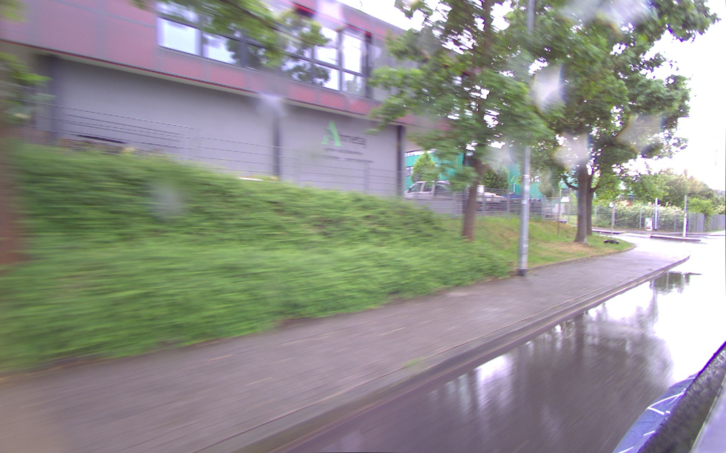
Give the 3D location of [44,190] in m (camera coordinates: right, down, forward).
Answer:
(-3.86, -0.38, 4.62)

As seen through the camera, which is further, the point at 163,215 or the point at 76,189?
the point at 163,215

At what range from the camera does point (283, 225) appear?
22.1 feet

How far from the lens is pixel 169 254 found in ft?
14.4

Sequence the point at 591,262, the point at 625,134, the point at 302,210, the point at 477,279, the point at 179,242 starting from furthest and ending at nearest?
1. the point at 625,134
2. the point at 591,262
3. the point at 477,279
4. the point at 302,210
5. the point at 179,242

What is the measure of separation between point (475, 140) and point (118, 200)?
19.3 feet

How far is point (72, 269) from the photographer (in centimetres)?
394

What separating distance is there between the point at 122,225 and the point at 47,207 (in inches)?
33.2

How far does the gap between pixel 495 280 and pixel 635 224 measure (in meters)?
41.1

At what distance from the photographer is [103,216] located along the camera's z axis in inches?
198

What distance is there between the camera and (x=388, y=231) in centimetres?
845

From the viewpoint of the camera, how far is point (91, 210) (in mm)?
4837

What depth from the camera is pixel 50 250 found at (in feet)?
13.2

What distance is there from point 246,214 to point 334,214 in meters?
2.00

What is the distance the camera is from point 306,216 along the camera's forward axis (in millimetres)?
7101

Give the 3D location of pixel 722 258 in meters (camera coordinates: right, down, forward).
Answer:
(14.38, 1.36, 14.84)

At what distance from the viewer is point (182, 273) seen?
4245 millimetres

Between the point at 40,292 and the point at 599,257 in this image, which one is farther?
the point at 599,257

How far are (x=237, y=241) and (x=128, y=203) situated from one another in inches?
60.3

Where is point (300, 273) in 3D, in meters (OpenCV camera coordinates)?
(-0.80, 0.68, 5.16)

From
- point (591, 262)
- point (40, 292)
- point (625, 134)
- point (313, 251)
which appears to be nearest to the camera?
point (40, 292)

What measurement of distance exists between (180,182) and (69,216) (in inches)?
65.1

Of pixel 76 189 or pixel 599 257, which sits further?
pixel 599 257
